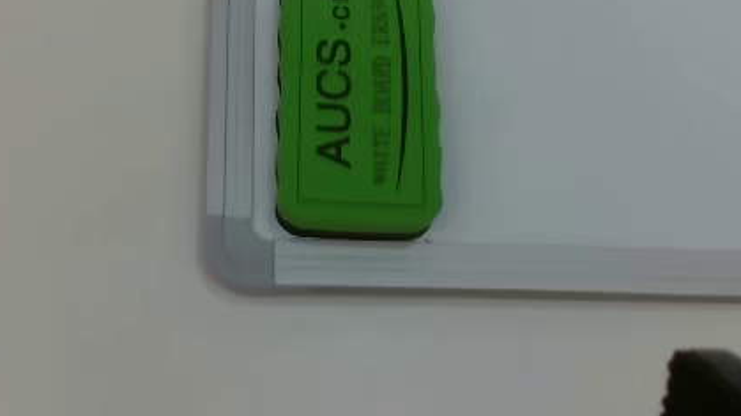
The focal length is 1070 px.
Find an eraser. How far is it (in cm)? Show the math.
Position in the image: (358, 94)
Edge pixels: (279, 95), (436, 97)
Size in the image = sqrt((436 - 279)^2 + (97 - 95)^2) = 157 px
Actual size ≈ 5.6 cm
Depth = focal length * actual size / size in the image = 1070 * 5.6 / 157 = 38.2 cm
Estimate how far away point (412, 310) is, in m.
0.380
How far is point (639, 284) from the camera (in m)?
0.390
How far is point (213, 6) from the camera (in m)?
0.418
